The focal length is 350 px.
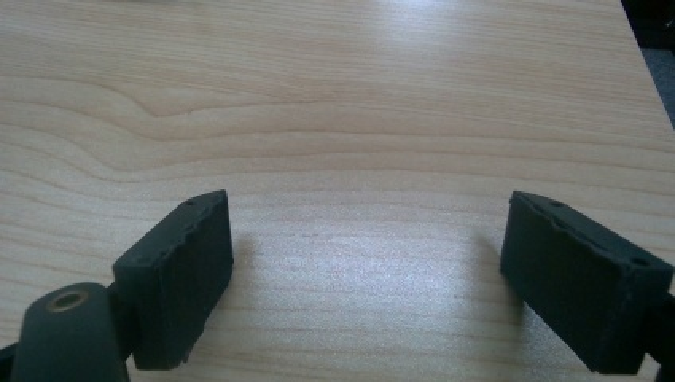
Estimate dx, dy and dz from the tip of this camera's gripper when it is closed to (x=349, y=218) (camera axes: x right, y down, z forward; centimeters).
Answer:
(-0.5, 0.3, 0.1)

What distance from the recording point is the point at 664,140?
130mm

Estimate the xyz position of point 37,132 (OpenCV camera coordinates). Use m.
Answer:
(-0.112, -0.022, 0.128)

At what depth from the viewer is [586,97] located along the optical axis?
139 millimetres

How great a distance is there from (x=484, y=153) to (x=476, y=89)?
3.1cm

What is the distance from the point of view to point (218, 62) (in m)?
0.145

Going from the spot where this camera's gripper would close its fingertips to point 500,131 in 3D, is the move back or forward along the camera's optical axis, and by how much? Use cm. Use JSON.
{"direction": "forward", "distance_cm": 1.8}

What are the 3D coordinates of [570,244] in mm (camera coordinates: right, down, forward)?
(46, 11, 68)

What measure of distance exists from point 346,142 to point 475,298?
0.220 ft

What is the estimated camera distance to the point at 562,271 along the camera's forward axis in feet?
0.233

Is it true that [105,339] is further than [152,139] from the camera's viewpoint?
No

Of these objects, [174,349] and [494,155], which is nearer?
[174,349]

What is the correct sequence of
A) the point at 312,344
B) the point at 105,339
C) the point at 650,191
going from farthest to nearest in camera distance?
the point at 650,191 → the point at 312,344 → the point at 105,339

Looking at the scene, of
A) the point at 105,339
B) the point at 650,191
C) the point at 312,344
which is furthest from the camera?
the point at 650,191

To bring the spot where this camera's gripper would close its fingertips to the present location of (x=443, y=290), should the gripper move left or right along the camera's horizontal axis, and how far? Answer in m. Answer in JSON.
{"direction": "right", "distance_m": 0.023}

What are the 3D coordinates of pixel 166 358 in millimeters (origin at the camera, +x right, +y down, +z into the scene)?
(-31, 31, 63)

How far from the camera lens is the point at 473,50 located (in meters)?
0.150

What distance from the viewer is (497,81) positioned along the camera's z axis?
0.466 feet

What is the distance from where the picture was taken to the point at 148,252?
6.3 cm

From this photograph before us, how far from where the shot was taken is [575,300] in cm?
6.8

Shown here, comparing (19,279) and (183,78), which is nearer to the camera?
(19,279)

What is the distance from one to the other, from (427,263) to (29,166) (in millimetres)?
141

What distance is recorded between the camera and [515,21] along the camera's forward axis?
15.9cm

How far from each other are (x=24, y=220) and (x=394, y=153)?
12.6 cm

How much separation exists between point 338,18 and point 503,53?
0.246ft

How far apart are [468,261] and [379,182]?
1.51 inches

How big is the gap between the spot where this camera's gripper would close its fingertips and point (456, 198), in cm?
3.2
